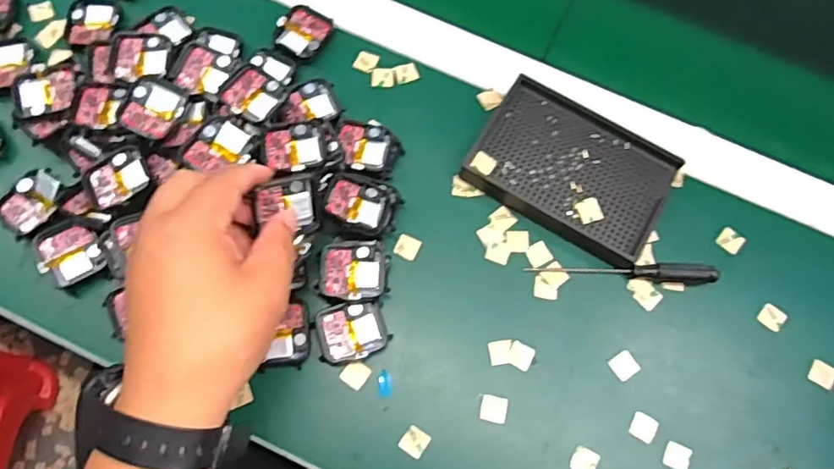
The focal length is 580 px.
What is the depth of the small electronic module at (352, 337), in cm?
38.4
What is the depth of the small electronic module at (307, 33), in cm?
45.5
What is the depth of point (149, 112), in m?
0.389
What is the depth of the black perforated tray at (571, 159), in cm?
42.6
